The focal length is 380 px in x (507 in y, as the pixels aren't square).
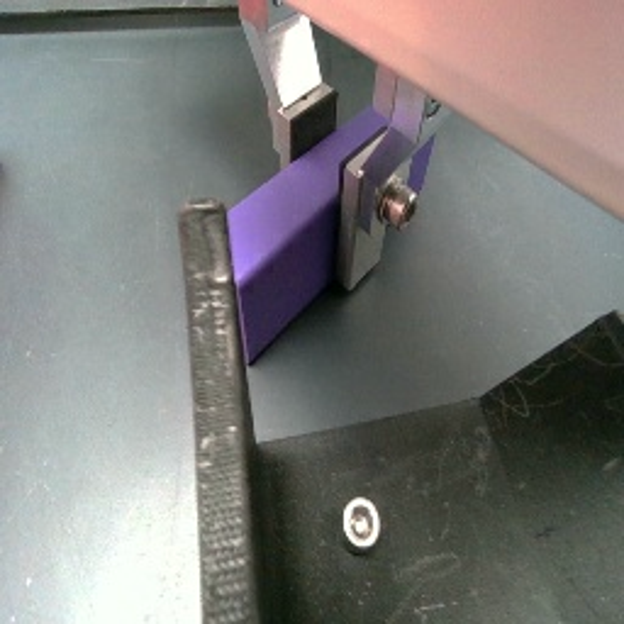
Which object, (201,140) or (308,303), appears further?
(201,140)

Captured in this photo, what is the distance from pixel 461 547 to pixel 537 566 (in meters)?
0.02

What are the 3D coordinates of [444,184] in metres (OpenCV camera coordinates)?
(0.065, -0.045, 0.175)

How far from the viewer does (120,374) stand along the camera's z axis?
125mm

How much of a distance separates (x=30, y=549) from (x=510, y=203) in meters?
0.20

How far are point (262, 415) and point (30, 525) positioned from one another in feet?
0.22

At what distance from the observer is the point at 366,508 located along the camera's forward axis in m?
0.10

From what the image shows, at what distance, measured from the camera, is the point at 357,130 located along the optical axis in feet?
0.46

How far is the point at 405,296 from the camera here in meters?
0.14

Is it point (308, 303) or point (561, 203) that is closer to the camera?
point (308, 303)

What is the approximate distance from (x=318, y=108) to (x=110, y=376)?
0.10 meters

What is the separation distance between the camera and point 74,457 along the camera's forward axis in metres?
0.11

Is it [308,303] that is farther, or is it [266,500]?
[308,303]

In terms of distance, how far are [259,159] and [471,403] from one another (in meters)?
0.12

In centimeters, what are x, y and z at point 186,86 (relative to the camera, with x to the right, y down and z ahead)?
(-6.3, -9.2, 20.3)

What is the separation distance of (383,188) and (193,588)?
9.8 centimetres

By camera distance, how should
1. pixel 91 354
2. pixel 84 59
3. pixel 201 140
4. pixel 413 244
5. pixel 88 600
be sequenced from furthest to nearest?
pixel 84 59 > pixel 201 140 > pixel 413 244 > pixel 91 354 > pixel 88 600

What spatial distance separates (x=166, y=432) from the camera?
117mm

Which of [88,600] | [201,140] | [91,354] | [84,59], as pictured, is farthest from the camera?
[84,59]

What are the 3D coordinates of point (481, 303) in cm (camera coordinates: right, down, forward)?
(6.7, -0.3, 14.5)

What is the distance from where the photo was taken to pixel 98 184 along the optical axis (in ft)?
0.55

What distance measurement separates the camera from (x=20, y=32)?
220mm

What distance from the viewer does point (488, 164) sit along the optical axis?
183 mm
